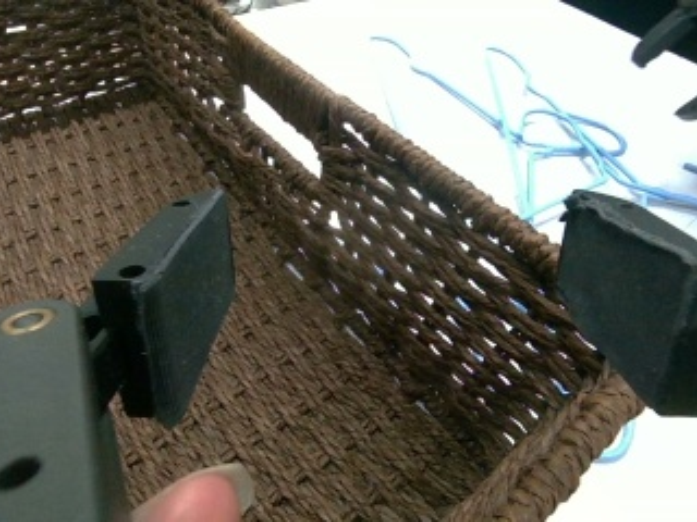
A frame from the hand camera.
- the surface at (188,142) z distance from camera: 334 mm
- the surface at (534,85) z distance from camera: 452 mm
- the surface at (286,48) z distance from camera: 451 mm
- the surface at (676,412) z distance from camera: 78 mm
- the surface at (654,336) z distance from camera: 79 mm
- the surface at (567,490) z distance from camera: 94 mm
